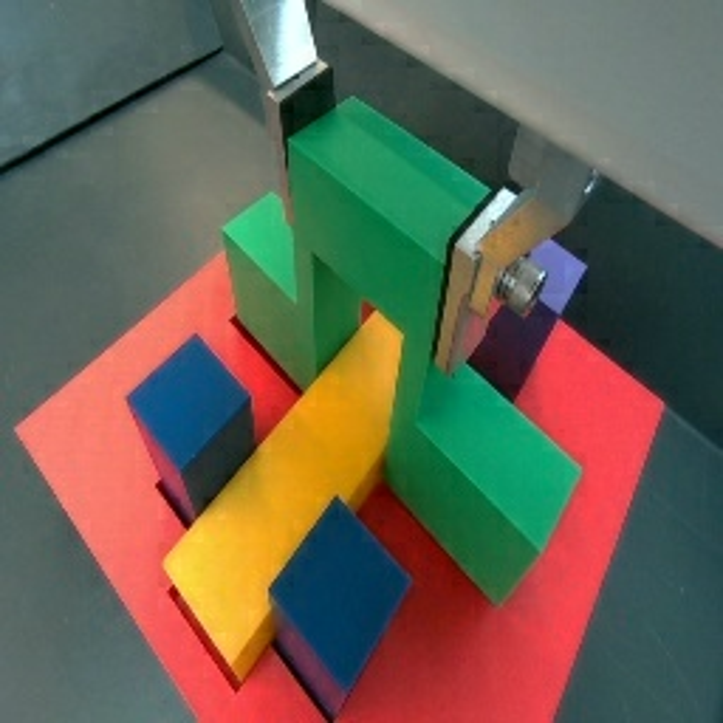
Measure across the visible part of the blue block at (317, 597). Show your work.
Physical size ≈ 3.0 cm
Opposite edges: (281, 576), (380, 635)
Size in pixels = sqrt((380 - 281)^2 + (635 - 576)^2) = 115 px
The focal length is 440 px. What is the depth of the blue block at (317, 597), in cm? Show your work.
Depth = focal length * physical size / size in pixels = 440 * 3.0 / 115 = 11.5 cm
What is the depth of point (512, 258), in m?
0.099
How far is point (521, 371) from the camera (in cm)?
21.0
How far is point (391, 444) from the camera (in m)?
0.172
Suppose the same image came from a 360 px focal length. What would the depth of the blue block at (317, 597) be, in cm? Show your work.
Depth = focal length * physical size / size in pixels = 360 * 3.0 / 115 = 9.4 cm
